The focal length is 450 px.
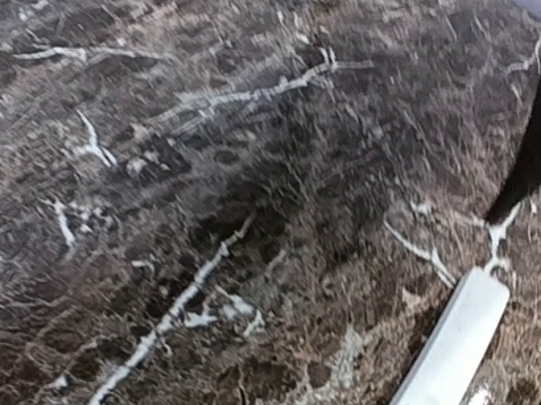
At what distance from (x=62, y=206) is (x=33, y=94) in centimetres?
13.4

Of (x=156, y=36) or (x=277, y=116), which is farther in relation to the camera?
(x=156, y=36)

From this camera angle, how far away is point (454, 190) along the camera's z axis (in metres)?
0.355

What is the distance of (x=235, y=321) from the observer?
0.910 ft

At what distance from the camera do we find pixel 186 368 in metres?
0.257

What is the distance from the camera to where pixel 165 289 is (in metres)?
0.284

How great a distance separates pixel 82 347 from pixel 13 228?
0.107 meters

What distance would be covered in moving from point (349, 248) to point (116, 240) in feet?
0.530

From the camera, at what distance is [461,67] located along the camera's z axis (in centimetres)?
45.3

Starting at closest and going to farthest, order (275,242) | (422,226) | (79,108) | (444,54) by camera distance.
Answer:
(275,242) < (422,226) < (79,108) < (444,54)

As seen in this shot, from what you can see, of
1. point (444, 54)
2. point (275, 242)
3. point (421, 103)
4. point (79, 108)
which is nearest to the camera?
point (275, 242)

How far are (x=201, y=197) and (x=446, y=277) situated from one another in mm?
188

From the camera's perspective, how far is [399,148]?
0.373 metres

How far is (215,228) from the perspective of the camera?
0.312m

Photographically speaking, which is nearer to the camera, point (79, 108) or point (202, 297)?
point (202, 297)

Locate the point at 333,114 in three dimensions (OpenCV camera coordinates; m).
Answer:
(0.054, -0.077, 0.387)

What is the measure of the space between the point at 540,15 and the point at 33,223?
0.774m

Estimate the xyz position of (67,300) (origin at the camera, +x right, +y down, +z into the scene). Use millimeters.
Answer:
(-132, 63, 271)

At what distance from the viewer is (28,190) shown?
0.312 metres

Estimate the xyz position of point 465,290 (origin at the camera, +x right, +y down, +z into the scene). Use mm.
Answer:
(131, 59, 282)

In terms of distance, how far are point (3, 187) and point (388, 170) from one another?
30.7 centimetres

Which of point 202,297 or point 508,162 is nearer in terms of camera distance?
point 202,297

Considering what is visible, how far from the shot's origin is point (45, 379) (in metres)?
0.240
